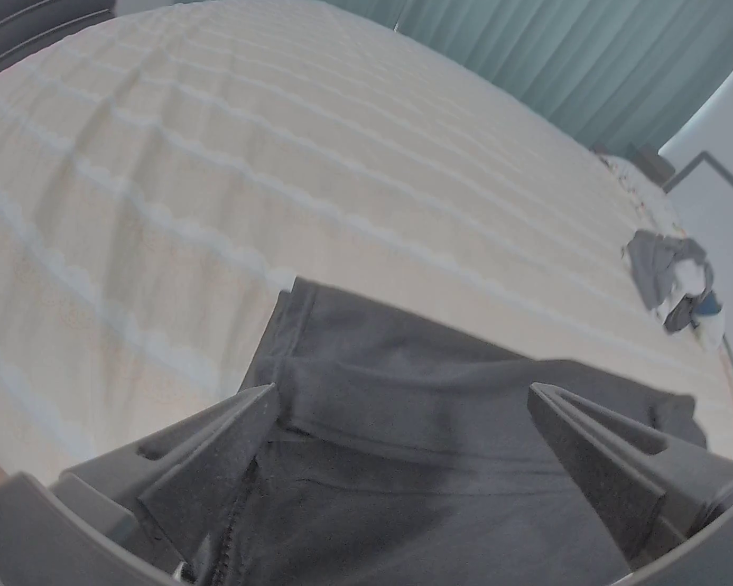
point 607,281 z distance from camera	340 millimeters
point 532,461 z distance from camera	156 millimeters
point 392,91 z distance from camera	406 millimeters
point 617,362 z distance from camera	254 millimeters
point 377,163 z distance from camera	278 millimeters
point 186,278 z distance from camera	157 millimeters
